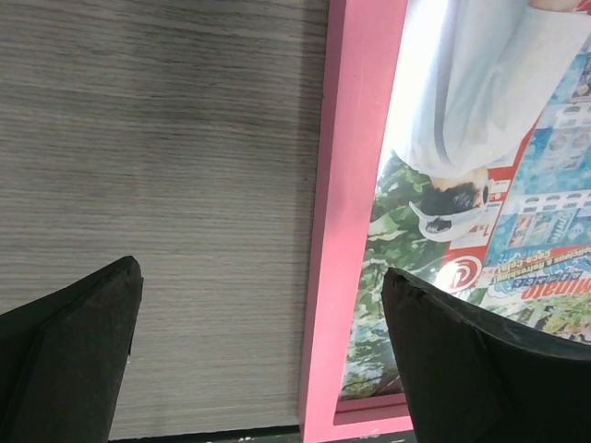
- i need the depth for pixel (583, 209)
[cm]
- 22.8 centimeters or so.
- i need the depth for pixel (524, 200)
[cm]
- 21.4 centimeters or so.
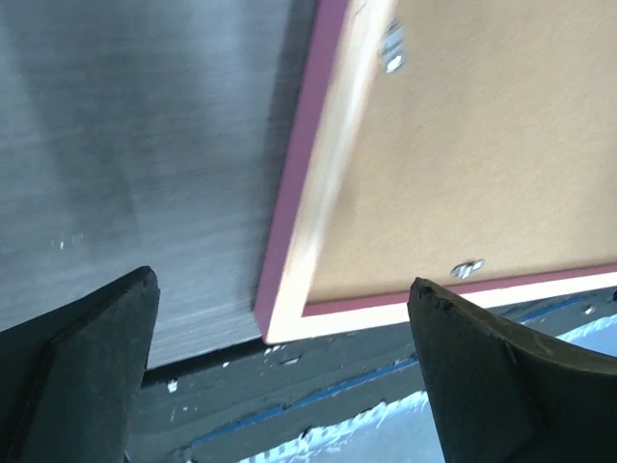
- i need the depth for pixel (275, 317)
[cm]
- 19.2 centimeters or so.
- i need the depth for pixel (310, 219)
[cm]
- 17.0 centimeters or so.
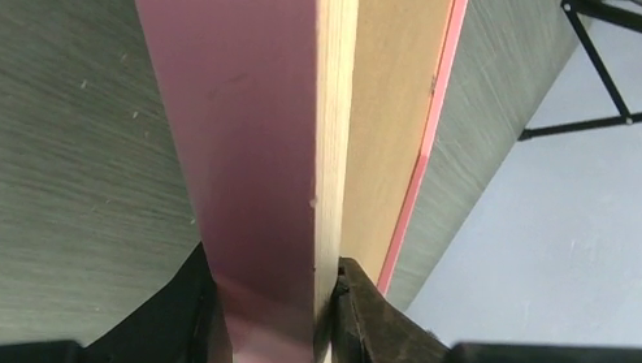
- i need the depth for pixel (468, 17)
[cm]
- 50.9 centimeters or so.
- i need the depth for pixel (12, 16)
[cm]
- 21.7 centimeters or so.
